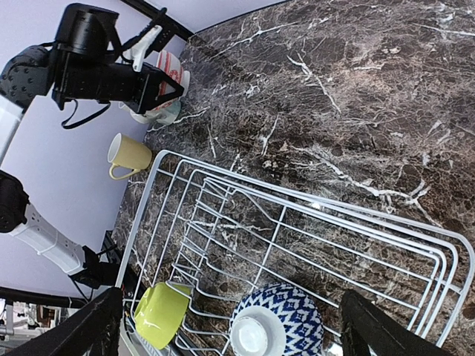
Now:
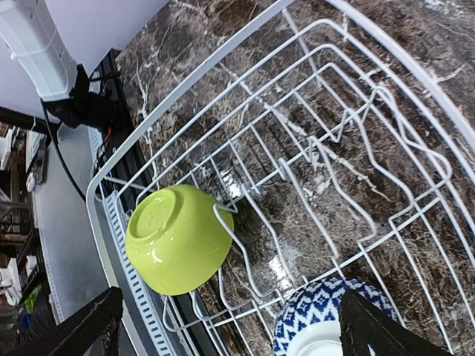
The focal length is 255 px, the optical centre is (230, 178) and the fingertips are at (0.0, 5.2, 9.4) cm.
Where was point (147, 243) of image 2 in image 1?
[140, 315]
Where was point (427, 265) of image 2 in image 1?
[316, 249]
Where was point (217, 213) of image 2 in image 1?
[173, 288]
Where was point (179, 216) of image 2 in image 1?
[153, 297]
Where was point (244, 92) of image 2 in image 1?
[181, 220]
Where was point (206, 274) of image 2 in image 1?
[177, 322]
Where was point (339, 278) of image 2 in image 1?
[257, 289]
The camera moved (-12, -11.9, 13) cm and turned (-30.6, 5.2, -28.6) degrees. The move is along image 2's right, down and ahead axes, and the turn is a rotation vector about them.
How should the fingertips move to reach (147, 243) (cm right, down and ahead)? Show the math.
Same point in image 1: (140, 315)
Lens distortion: too large to triangulate
Depth by eye ≈ 19.6 cm
Right of the camera ≈ -6.8 cm
Down from the camera ≈ 5.3 cm
From the fingertips = (right, down, depth) − fingertips = (-6.8, 5.3, 19.6) − (0.0, 5.2, 9.4) = (-6.8, 0.1, 10.2) cm
Between the fingers? no
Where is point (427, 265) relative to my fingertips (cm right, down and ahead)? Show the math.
Same point in image 1: (316, 249)
Lens distortion: too large to triangulate
Depth by eye ≈ 17.8 cm
Right of the camera ≈ 18.3 cm
Down from the camera ≈ 8.1 cm
From the fingertips = (right, down, depth) − fingertips = (18.3, 8.1, 17.8) − (0.0, 5.2, 9.4) = (18.3, 2.9, 8.4) cm
Between the fingers? no
